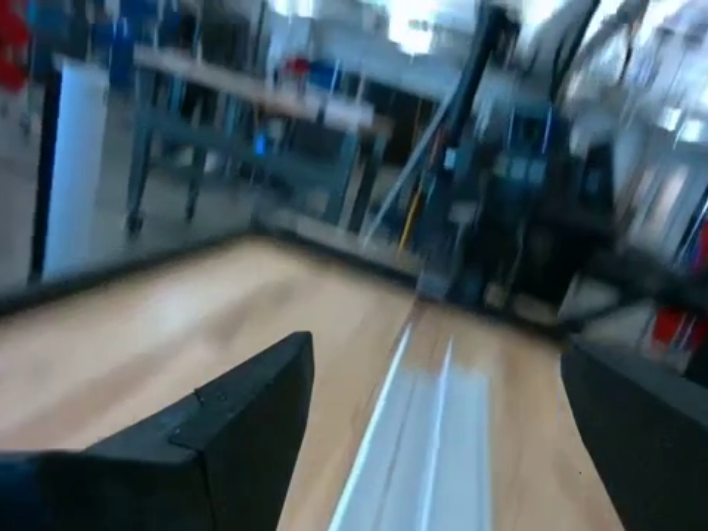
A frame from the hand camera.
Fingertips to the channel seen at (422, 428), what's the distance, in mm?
Close to 314 mm.
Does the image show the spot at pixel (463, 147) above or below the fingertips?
The spot at pixel (463, 147) appears above the fingertips in the image.
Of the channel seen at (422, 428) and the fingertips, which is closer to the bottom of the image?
The channel seen at (422, 428) is closer to the bottom edge than the fingertips.
